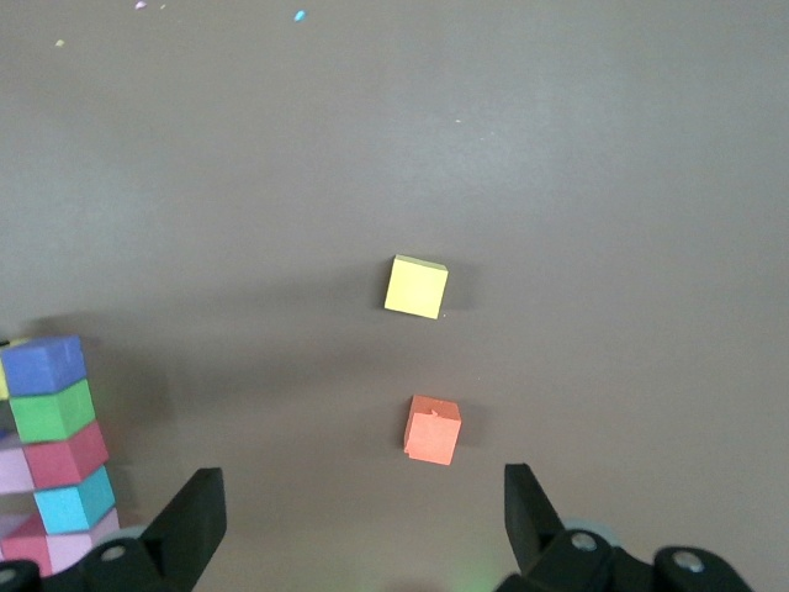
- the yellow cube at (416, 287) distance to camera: 0.549 m
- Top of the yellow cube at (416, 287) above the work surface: 0.060 m
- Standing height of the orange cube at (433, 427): 0.059 m
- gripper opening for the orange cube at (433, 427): 0.061 m
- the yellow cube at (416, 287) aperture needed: 0.062 m
